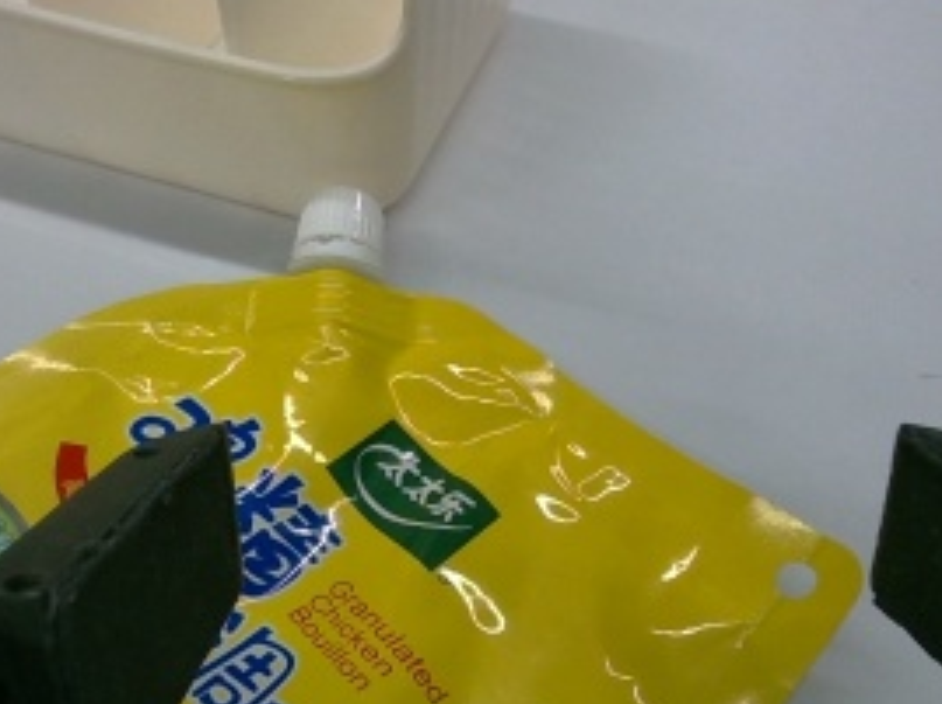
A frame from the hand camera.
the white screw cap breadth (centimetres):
2
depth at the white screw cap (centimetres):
17
